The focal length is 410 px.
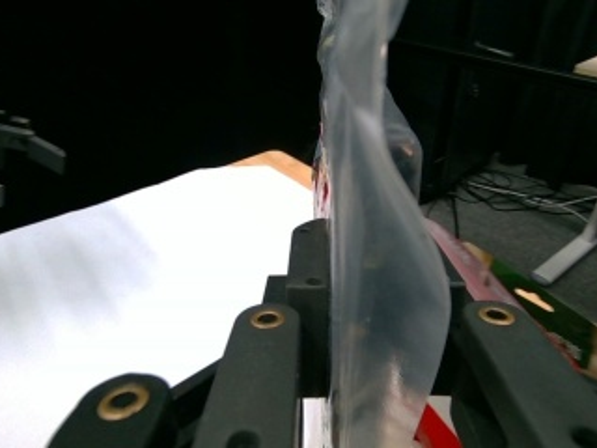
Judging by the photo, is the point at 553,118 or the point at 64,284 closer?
the point at 64,284

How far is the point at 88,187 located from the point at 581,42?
1888 mm

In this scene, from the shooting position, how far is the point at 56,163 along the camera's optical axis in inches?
16.94

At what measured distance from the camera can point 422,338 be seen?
0.233 ft

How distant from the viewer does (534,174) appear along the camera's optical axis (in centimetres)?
203.3

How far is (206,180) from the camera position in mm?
715

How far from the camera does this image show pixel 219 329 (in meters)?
0.446

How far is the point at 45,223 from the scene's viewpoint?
0.616 meters

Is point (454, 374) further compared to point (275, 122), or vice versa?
point (275, 122)

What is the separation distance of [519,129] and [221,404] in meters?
2.330

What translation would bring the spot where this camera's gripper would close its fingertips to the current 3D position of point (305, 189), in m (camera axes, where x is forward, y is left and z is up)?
(0.576, 0.003, 0.067)

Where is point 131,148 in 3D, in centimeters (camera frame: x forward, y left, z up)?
(124.8, 50.1, 22.8)

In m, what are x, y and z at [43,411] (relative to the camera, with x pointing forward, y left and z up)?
(0.376, 0.229, -0.170)

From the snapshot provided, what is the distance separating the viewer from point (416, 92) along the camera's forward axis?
63.04 inches

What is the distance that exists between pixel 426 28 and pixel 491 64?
0.457 meters

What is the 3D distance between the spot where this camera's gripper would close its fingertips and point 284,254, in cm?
43.8

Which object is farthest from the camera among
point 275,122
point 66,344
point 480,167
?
point 480,167

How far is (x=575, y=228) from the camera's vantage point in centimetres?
167.7

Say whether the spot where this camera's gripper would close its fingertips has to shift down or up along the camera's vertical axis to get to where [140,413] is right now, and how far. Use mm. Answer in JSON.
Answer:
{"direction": "down", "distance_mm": 17}

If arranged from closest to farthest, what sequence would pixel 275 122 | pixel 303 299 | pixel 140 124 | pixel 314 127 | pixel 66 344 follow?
pixel 303 299 < pixel 66 344 < pixel 140 124 < pixel 275 122 < pixel 314 127

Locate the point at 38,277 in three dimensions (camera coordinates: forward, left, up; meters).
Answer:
(0.521, 0.324, -0.066)

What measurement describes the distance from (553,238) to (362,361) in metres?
1.886

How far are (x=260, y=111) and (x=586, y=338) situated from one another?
143.9 centimetres

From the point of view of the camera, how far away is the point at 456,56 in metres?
1.139

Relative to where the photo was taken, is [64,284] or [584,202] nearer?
[64,284]

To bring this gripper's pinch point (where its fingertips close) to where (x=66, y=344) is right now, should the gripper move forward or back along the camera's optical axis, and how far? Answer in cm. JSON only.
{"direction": "forward", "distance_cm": 32.4}

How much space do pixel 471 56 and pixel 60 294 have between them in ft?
3.704
